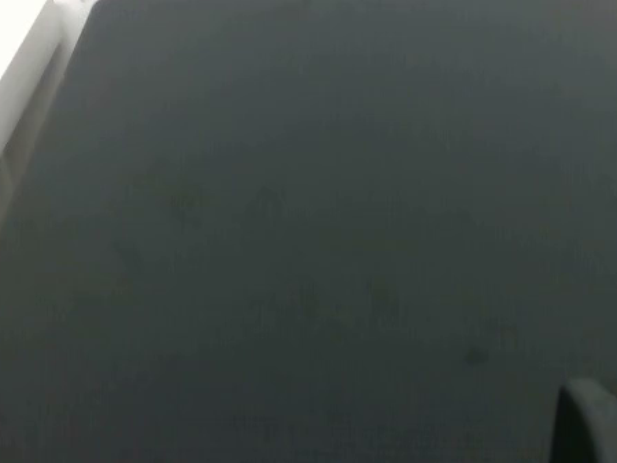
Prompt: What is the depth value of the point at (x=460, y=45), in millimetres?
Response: It's about 503 mm away.

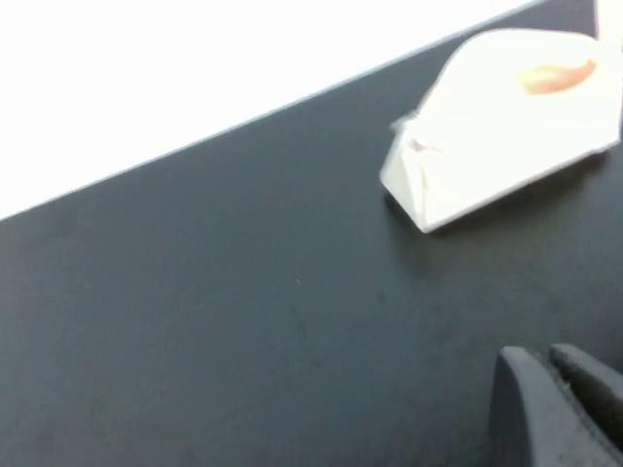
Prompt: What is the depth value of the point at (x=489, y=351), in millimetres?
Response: It's about 421 mm away.

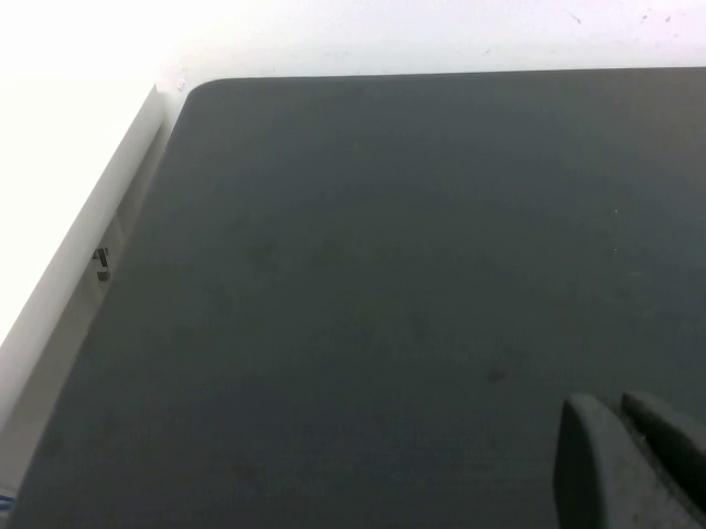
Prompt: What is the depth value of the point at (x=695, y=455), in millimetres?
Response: It's about 88 mm away.

